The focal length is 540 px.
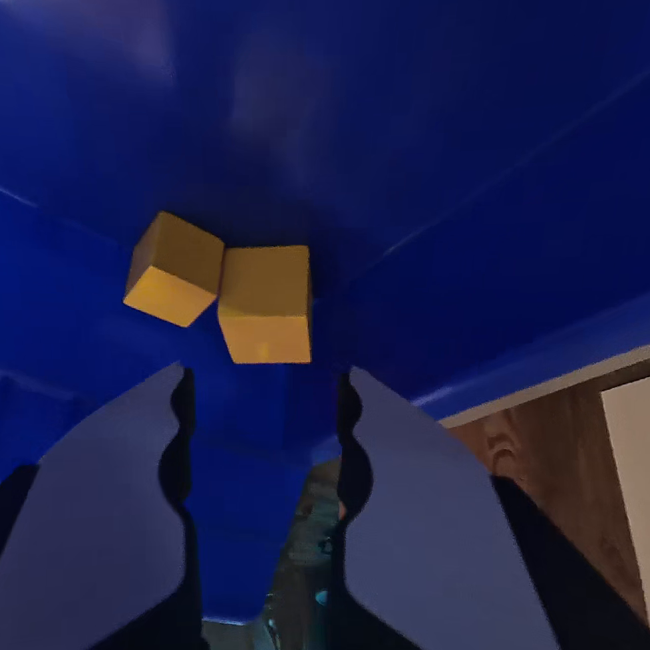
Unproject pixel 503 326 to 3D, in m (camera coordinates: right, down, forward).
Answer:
(0.039, 0.003, 0.127)

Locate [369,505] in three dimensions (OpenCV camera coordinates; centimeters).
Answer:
(0.7, 3.0, 8.3)

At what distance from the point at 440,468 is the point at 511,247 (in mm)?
61

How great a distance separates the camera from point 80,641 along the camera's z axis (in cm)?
5.6

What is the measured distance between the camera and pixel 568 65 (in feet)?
0.40

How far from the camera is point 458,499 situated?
0.284 ft

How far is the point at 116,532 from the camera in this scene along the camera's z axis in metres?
0.07

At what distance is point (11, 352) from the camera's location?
129 mm

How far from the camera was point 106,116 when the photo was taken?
0.419 ft

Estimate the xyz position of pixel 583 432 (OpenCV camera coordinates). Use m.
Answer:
(0.205, 0.094, 0.445)

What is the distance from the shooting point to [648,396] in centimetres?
172.5

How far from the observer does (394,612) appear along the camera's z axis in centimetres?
6.5

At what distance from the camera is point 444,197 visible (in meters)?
0.15
